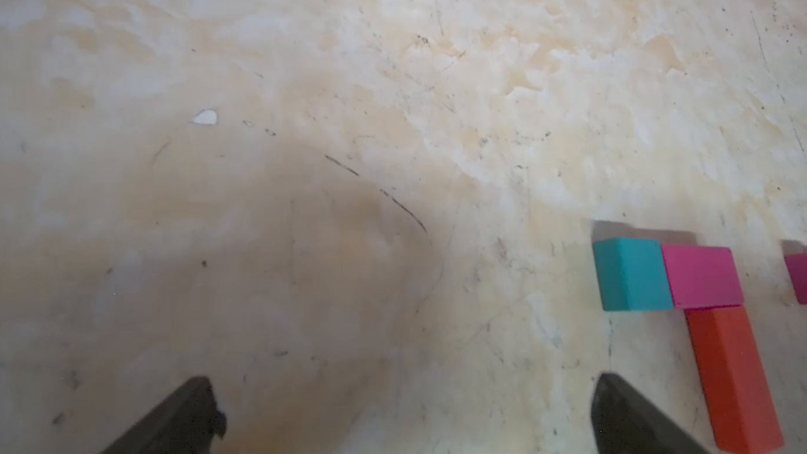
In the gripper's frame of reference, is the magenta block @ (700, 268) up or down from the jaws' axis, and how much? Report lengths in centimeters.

down: 4.1 cm

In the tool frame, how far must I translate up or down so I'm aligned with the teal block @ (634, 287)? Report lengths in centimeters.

down: 3.3 cm

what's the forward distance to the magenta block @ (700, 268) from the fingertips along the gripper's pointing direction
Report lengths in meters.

0.094 m

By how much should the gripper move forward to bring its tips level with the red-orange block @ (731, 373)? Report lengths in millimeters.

63 mm

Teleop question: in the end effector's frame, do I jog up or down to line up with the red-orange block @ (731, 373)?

down

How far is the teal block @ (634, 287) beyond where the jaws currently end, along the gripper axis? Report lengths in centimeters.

7.2 cm

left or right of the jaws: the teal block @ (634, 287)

right

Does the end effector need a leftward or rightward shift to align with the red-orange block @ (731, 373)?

right

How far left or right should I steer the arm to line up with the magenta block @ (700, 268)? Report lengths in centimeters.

right: 15.0 cm

